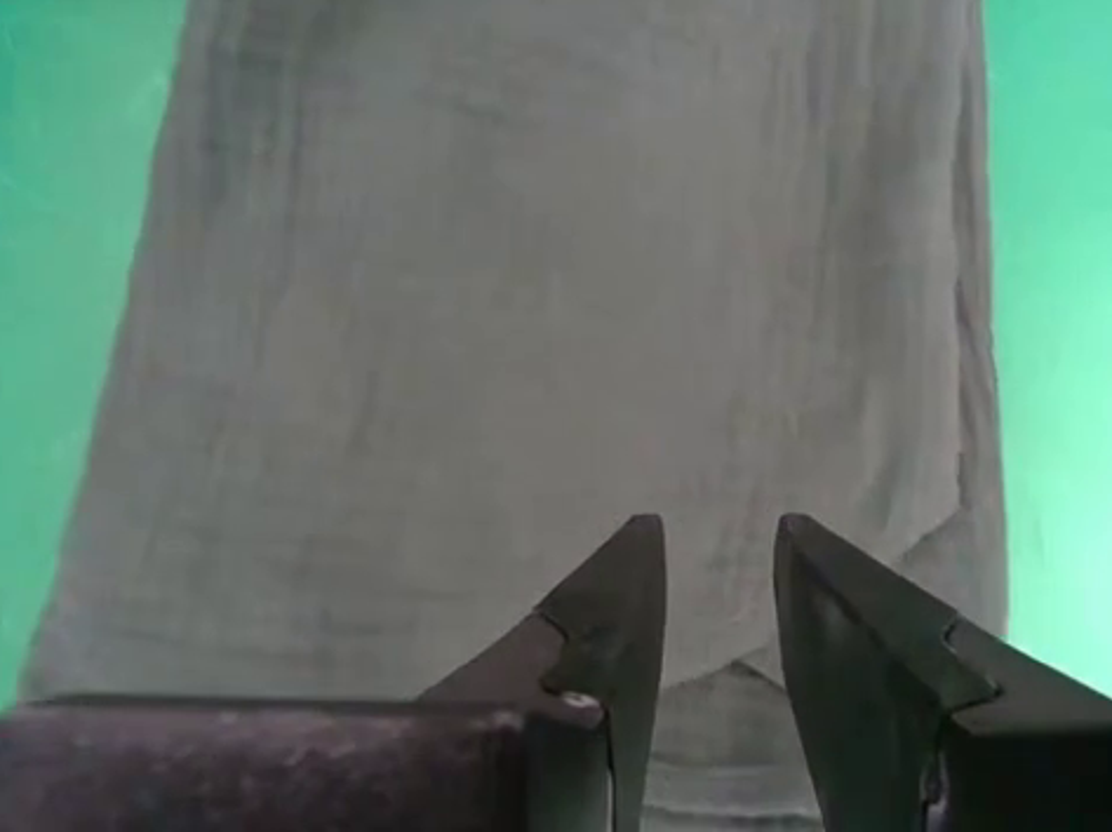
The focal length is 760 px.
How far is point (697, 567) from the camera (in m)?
0.18
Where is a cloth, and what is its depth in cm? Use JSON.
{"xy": [558, 290], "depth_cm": 19.1}
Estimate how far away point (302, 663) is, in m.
0.17
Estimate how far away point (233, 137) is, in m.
0.18
